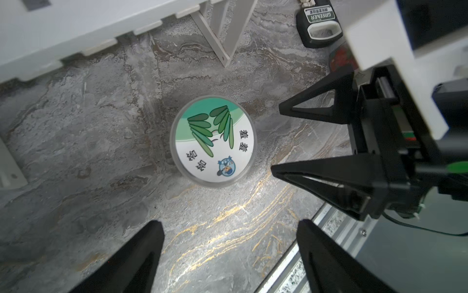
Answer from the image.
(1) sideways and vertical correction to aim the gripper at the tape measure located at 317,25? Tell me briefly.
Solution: You'd go 168 mm right and 127 mm up.
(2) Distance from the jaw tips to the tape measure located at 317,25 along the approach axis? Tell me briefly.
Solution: 309 mm more.
